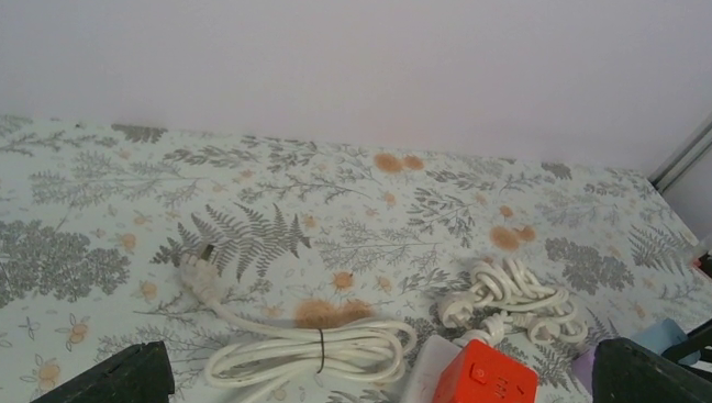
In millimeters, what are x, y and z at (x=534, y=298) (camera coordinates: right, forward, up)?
(195, 512, -105)

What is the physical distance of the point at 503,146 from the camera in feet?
2.342

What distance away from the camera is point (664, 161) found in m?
0.824

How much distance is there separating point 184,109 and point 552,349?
1.611 feet

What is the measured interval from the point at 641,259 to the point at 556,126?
0.224 meters

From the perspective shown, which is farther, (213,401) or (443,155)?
(443,155)

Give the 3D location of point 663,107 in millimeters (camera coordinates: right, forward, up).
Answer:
(476, 715, 146)

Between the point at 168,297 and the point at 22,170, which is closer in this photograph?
the point at 168,297

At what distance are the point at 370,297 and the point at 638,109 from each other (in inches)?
20.80

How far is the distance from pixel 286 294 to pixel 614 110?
22.18 inches

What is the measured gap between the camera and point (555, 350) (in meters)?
0.503

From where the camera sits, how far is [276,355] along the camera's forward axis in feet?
1.242

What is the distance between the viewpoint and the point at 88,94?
521mm

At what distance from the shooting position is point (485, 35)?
55.8 cm

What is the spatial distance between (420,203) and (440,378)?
0.247 meters

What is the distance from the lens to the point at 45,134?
0.515 meters

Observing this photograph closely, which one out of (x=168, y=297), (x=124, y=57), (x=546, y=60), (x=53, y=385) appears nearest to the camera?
(x=53, y=385)

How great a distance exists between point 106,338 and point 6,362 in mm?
65

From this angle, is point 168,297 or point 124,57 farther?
point 124,57

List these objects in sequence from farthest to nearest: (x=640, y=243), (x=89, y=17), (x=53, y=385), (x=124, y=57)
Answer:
1. (x=640, y=243)
2. (x=124, y=57)
3. (x=89, y=17)
4. (x=53, y=385)

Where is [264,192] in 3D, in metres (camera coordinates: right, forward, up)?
(-0.104, 0.545, 0.010)

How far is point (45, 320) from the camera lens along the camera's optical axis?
0.384 m

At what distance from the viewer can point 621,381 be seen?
0.083 m
